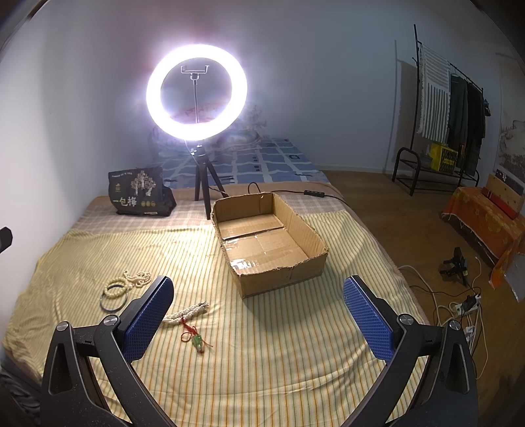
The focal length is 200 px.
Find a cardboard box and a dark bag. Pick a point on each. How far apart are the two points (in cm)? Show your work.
Cardboard box: at (270, 249), depth ≈ 42.9 cm
Dark bag: at (137, 191), depth ≈ 53.6 cm
Offset in the image plane ≈ 42.2 cm
Depth offset = 53.6 - 42.9 = 10.7 cm
Distance = √(offset in the image plane² + depth offset²) = √(42.2² + 10.7²) = 43.5 cm
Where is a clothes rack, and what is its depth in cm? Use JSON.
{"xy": [410, 163], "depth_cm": 146.8}
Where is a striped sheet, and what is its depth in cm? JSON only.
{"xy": [290, 358], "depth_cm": 23.3}
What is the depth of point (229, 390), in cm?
19.3
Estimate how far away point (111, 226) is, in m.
0.507
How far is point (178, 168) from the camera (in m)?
0.977
